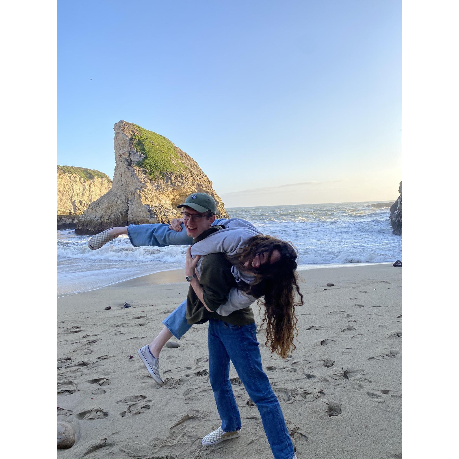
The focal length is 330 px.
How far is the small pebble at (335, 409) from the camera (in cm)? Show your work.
Opposite edges: (326, 410), (341, 410)
Real span ≈ 11.5 cm
Span in the image = 341 - 326 = 15 px
Depth = focal length · real span / span in the image = 330 · 11.5 / 15 = 253.0 cm
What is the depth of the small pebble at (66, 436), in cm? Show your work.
Opposite edges: (65, 421), (65, 448)
Real span ≈ 18.7 cm
Span in the image = 448 - 421 = 27 px
Depth = focal length · real span / span in the image = 330 · 18.7 / 27 = 228.6 cm
